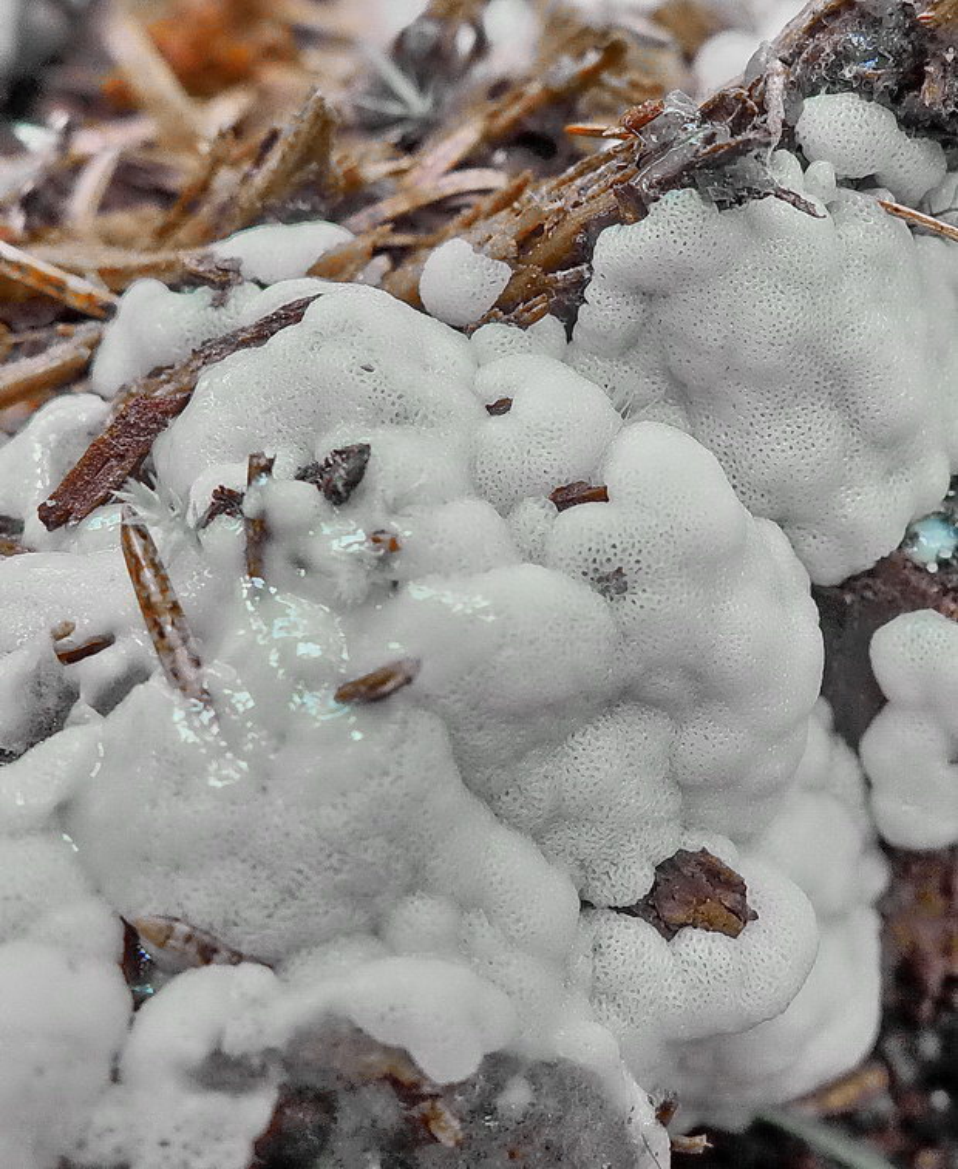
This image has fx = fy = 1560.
distance between the spot at pixel column 453, row 542 and the small wood splinter near column 161, row 609:
0.6in
viewer distance to the spot at pixel column 608, row 734:
3.5in
camera depth of the dark bark piece near column 150, row 417:
3.7in
the white fungus near column 280, row 249 z-depth:
4.1in
the white fungus near column 280, row 249 to the bark fragment near column 694, row 896 dist:
2.0in
the spot at pixel column 608, row 734 → the spot at pixel column 951, row 365 length:
1.3in
the bark fragment near column 694, row 896 depth estimate:
3.6in
sensor-to-spot at pixel column 951, row 365 distance:
3.9in
